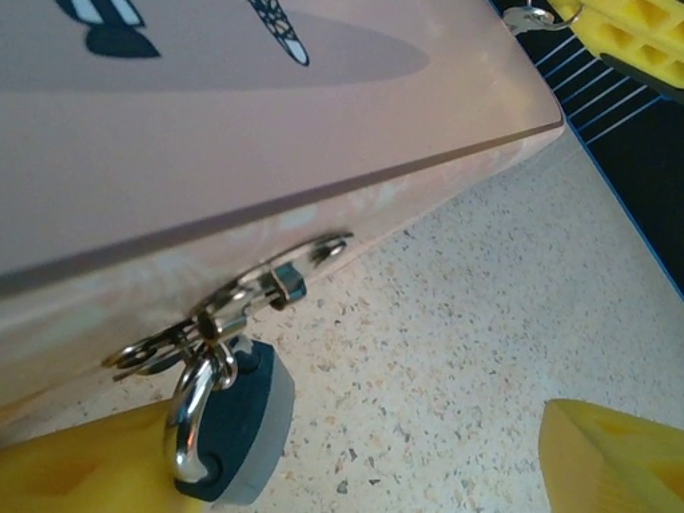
To center the gripper on the small dark padlock, go left or right?
left
